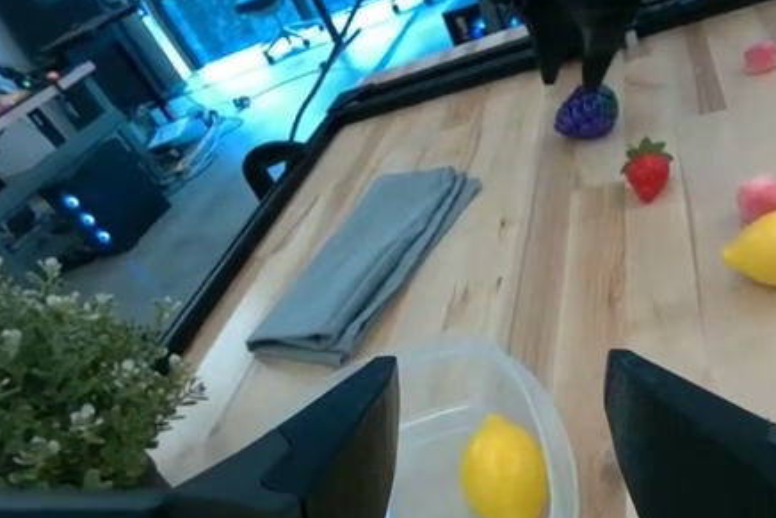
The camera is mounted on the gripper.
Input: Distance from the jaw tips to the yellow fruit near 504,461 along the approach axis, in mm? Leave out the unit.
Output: 127
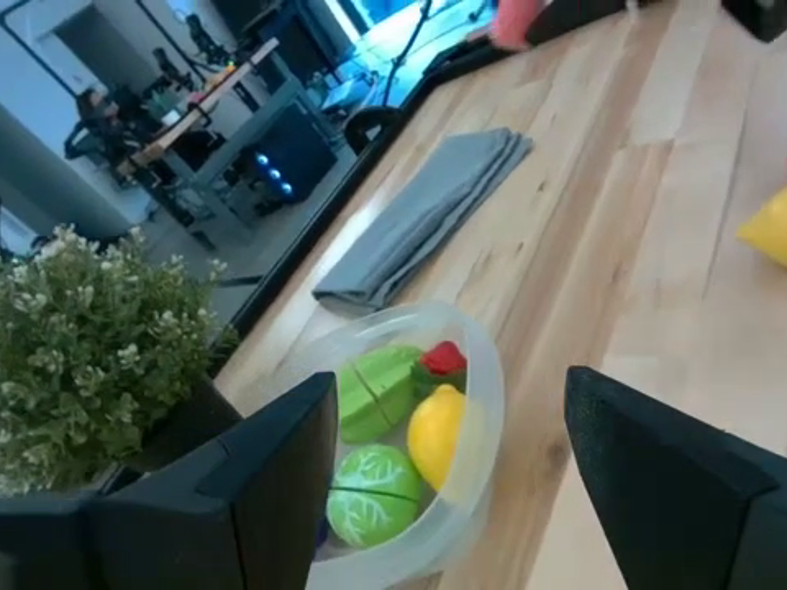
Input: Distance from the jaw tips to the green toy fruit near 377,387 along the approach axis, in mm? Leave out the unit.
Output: 189
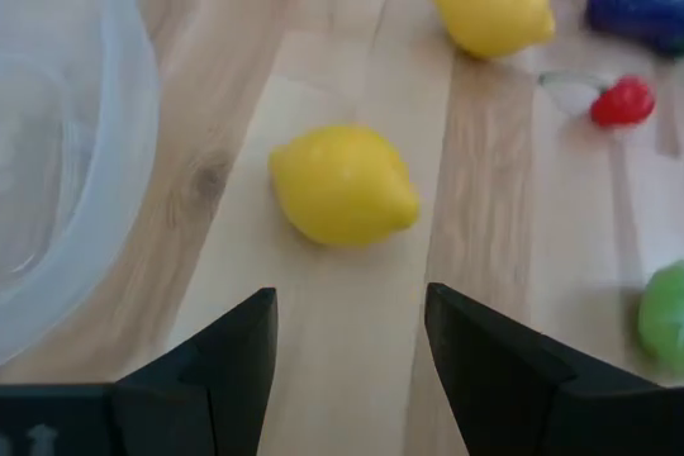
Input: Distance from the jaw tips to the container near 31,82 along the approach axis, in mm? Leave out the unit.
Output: 80
